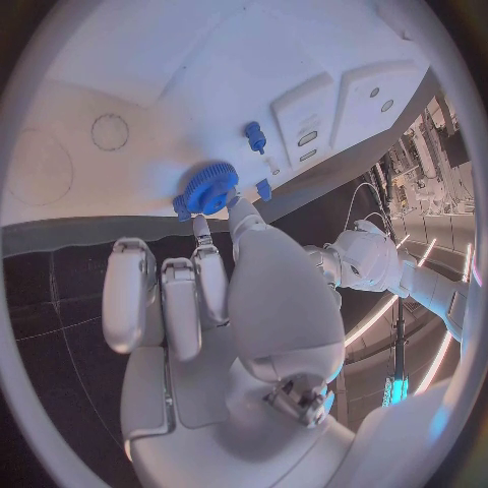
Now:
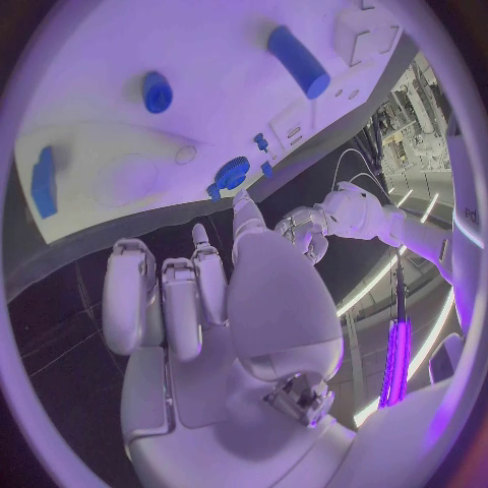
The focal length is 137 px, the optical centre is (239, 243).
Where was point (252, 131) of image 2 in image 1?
[240, 113]
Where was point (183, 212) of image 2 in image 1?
[149, 227]
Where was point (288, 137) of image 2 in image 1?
[298, 145]
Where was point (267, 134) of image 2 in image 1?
[267, 128]
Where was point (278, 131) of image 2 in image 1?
[284, 127]
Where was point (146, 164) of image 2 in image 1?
[53, 145]
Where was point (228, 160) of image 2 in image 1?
[201, 159]
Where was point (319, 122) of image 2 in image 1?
[341, 137]
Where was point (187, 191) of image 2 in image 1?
[141, 199]
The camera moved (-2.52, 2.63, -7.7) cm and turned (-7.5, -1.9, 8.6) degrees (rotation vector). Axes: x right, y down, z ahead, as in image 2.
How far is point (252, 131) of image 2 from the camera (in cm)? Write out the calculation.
Same point in image 1: (240, 113)
Lens distortion: too large to triangulate
Depth ≈ 15.0 cm
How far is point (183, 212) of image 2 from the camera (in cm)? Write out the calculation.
Same point in image 1: (149, 227)
Lens distortion: too large to triangulate
Depth ≈ 27.1 cm
